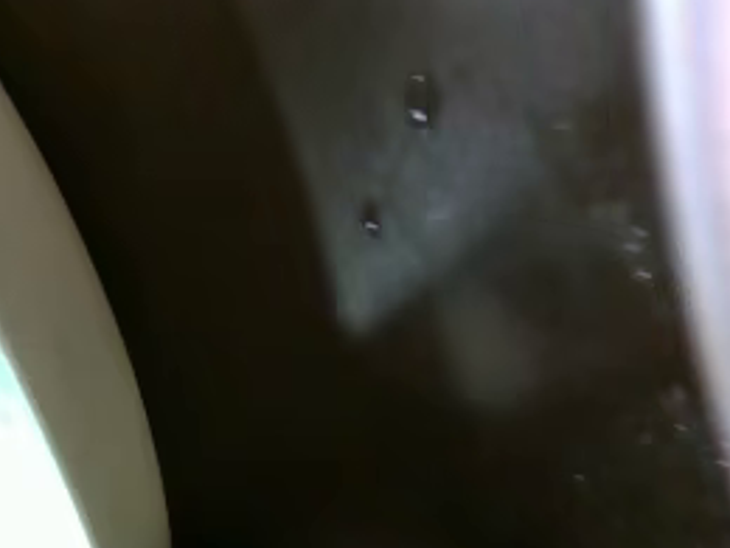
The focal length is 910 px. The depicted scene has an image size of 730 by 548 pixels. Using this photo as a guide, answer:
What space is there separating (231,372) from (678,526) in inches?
1.42

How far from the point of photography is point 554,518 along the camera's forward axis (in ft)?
0.235

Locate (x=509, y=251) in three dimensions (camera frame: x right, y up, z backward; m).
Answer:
(0.009, 0.002, -0.066)

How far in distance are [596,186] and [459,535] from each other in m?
0.031

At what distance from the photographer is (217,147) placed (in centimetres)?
7.3

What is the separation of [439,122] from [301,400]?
2.8 cm

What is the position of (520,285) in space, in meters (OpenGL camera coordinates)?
(0.010, -0.001, -0.066)

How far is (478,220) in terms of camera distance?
0.066 m

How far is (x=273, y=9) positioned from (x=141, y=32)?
0.013 meters

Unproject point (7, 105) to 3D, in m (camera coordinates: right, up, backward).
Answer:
(-0.030, 0.015, -0.074)

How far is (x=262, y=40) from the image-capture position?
0.068 metres

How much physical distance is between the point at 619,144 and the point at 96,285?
1.71 inches

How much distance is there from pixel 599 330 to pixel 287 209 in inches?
0.94

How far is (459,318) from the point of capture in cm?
6.9

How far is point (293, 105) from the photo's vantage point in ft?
0.225

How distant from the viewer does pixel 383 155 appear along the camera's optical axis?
6.7cm

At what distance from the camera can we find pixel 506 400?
7.0 centimetres

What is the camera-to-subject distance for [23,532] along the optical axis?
100 mm
